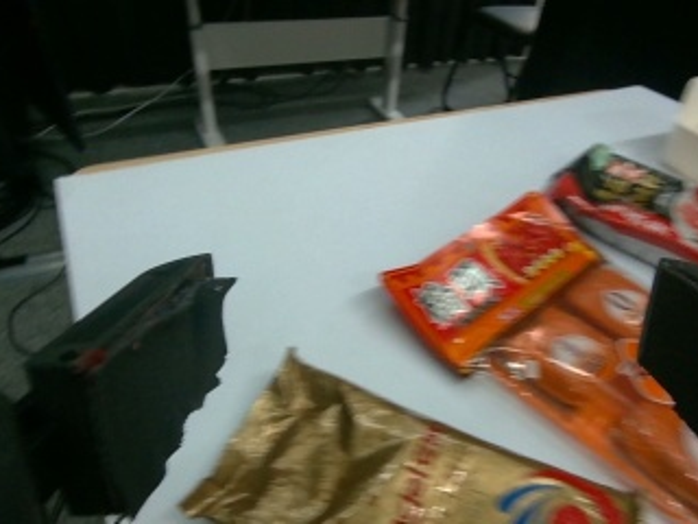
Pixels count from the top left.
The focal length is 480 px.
Is the spot at (323, 53) nearer to the camera than the spot at (40, 322), or the other way round?
Options: the spot at (40, 322) | the spot at (323, 53)
-> the spot at (40, 322)
Can you tell how far the spot at (177, 208) is from the camera?
Options: 15.5 inches | 29.4 inches
-> 15.5 inches
How much more depth does the spot at (487, 55) have than the spot at (59, 123)?
Options: 48.2 inches | 183.2 inches | 93.9 inches
-> 48.2 inches
distance camera the spot at (369, 472)
Options: 5.0 inches | 8.3 inches
-> 8.3 inches
How far apart, point to point, are the spot at (59, 123) and the spot at (369, 472)?
Options: 62.1 inches | 195.9 inches | 110.3 inches | 34.9 inches
-> 62.1 inches
How far does the spot at (443, 402) lie from the point of view of this shot?
Options: 5.9 inches | 10.5 inches | 18.8 inches | 3.3 inches
-> 10.5 inches
Measure the straight-line distance from the spot at (443, 402) to the spot at (323, 53).
Options: 69.3 inches | 32.0 inches | 14.8 inches
-> 69.3 inches
What's the 3D distance the spot at (40, 322) to the spot at (177, 208)?
Options: 20.7 inches | 35.9 inches
-> 35.9 inches
